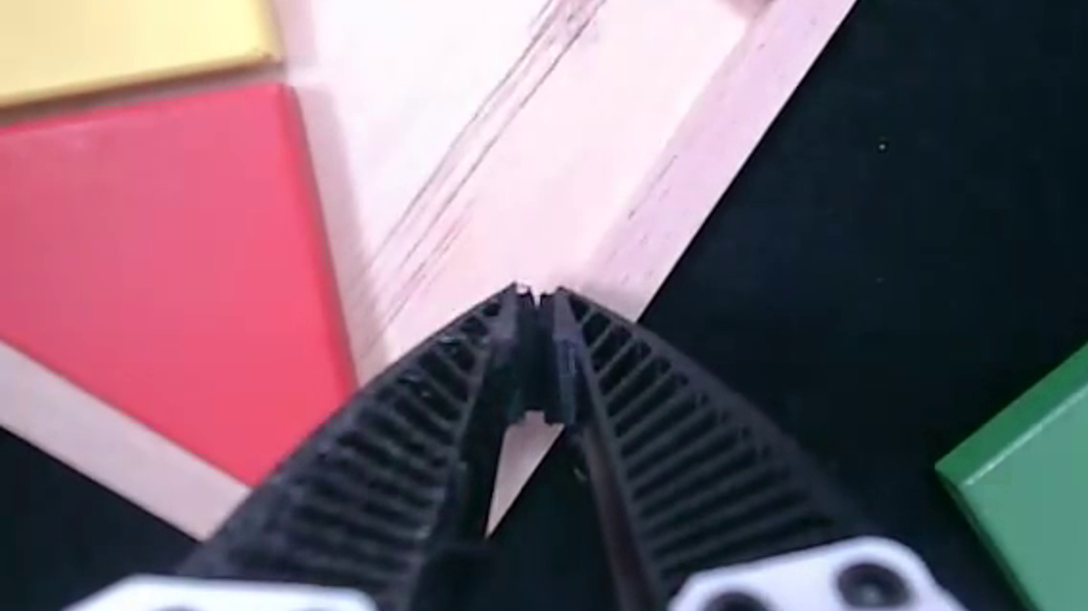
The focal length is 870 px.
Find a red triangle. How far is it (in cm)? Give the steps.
Location: (156, 248)
Edge pixels: (132, 105), (193, 452)
Size in pixels = √((193 − 132)² + (452 − 105)²) = 352 px
True size ≈ 5.0 cm
Distance = focal length × true size / size in pixels = 870 × 5.0 / 352 = 12.4 cm
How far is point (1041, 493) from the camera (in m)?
0.136
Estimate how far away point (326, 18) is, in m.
0.130
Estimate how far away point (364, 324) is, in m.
0.132
